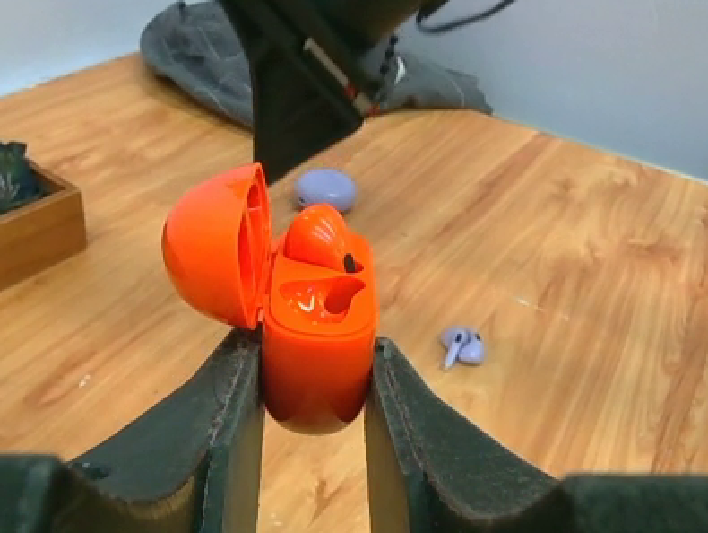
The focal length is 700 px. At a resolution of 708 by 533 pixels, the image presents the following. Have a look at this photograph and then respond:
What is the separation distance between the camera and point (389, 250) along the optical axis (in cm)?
52.5

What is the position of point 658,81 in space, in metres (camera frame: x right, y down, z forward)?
(0.319, -0.194, 0.744)

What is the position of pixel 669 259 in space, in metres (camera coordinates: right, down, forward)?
(0.247, -0.006, 0.559)

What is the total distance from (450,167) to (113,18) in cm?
43.6

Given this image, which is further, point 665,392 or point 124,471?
point 665,392

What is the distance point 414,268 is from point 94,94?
40.0 cm

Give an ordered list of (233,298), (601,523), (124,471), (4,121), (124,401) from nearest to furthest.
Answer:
(601,523) → (124,471) → (233,298) → (124,401) → (4,121)

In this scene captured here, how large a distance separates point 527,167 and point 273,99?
36.1 cm

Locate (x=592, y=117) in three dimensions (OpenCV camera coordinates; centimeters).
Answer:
(26.7, -16.7, 79.5)

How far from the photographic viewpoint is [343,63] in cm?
33.6

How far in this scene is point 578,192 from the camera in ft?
2.08

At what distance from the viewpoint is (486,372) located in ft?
1.41

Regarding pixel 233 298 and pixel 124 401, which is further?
pixel 124 401

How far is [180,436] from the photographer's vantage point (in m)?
0.09

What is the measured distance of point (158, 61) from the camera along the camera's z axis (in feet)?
2.31

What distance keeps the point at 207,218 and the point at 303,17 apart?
0.23m

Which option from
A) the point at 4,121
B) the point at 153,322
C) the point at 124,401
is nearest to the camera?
the point at 124,401

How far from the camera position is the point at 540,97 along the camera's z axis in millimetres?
814

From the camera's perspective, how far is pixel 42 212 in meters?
0.44

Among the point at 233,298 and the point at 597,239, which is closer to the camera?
the point at 233,298

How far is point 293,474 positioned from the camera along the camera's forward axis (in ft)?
1.15

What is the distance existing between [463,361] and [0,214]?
0.30 metres

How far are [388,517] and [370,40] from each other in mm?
287
